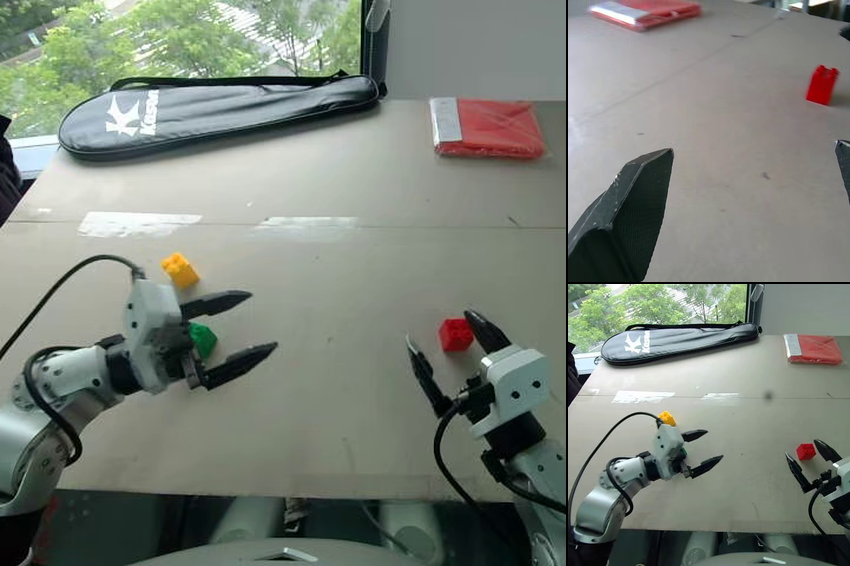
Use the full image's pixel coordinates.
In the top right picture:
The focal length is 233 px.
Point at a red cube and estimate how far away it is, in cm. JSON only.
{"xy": [821, 84], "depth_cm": 30.0}
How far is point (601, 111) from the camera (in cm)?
30.2
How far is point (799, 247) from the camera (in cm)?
16.6
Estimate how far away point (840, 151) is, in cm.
9.8
